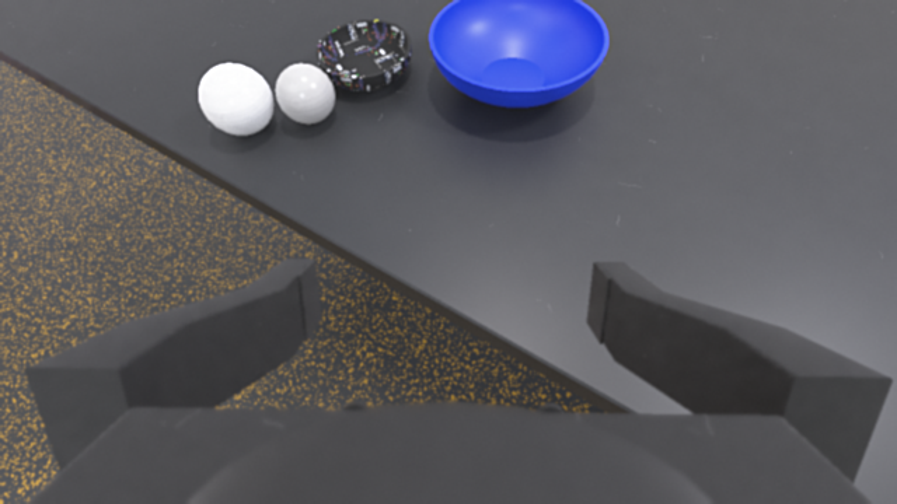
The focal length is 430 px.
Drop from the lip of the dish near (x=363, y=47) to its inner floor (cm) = 2.4
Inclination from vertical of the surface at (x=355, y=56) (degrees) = 88
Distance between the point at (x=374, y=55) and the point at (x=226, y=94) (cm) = 18.3
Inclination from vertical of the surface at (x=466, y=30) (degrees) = 45
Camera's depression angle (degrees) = 59
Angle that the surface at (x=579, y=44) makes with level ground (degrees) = 46
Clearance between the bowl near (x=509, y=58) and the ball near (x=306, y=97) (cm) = 10.6
